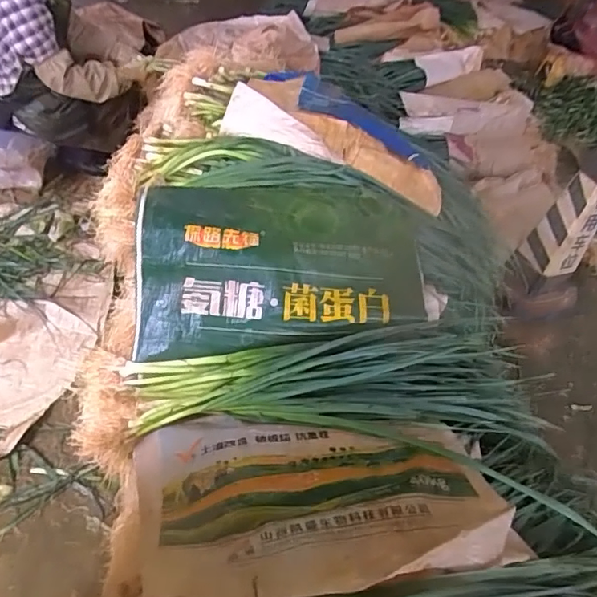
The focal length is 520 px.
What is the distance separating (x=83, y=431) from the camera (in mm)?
835

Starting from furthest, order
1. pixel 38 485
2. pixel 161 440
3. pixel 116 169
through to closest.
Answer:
1. pixel 38 485
2. pixel 116 169
3. pixel 161 440

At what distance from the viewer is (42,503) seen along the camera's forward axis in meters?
1.262

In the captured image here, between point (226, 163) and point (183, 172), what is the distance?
0.309ft

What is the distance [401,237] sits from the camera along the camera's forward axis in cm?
107.3

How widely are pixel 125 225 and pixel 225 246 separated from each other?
0.840 feet

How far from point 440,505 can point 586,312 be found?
160.9 cm

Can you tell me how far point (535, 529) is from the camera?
2.643 feet

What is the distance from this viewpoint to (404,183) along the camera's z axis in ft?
3.928

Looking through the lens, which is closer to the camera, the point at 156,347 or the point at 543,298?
the point at 156,347

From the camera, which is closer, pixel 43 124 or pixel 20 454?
pixel 20 454

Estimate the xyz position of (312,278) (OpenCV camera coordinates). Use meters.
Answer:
(0.027, -0.039, 0.999)

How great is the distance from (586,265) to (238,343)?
1.840 m

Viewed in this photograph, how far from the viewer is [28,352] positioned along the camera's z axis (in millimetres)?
1520

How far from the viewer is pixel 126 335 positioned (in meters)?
0.990

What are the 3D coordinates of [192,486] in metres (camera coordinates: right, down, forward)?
(-0.154, 0.272, 0.751)

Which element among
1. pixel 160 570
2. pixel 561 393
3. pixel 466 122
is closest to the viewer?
pixel 160 570

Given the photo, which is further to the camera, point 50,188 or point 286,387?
point 50,188

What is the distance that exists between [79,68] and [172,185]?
0.991 meters

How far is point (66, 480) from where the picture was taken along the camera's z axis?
50.98 inches

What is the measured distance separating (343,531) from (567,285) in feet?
5.910

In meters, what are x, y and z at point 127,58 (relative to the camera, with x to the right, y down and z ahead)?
(-0.625, -0.881, 1.907)

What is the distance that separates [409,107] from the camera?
2.637 m
